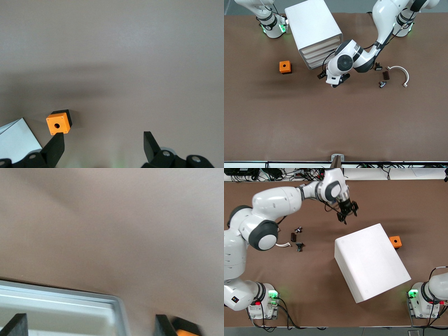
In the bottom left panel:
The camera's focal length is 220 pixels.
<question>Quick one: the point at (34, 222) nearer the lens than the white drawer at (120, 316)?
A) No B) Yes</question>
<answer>B)</answer>
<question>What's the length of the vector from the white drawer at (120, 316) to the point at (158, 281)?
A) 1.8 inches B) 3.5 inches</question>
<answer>B)</answer>
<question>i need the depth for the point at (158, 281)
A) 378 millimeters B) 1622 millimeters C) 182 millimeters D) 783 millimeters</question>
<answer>A)</answer>
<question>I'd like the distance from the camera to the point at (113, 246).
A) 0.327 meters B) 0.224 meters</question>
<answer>A)</answer>
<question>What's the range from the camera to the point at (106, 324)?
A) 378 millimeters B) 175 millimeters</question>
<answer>A)</answer>
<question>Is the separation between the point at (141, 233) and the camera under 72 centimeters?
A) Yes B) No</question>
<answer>A)</answer>
